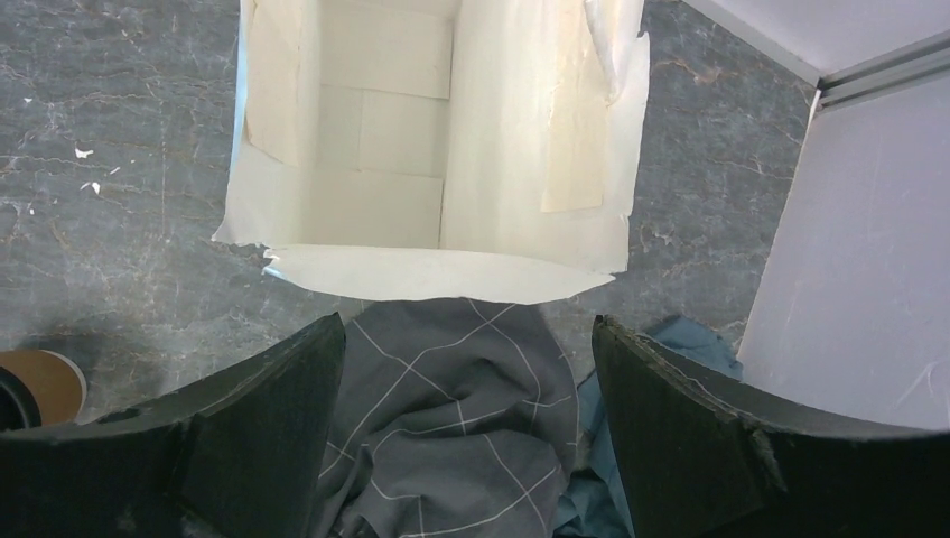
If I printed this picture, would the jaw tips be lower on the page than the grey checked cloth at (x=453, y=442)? no
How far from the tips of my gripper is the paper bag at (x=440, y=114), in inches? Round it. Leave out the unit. 12
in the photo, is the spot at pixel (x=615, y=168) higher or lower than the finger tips higher
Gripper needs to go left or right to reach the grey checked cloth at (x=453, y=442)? left
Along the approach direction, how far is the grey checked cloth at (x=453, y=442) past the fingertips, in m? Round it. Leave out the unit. 0.04
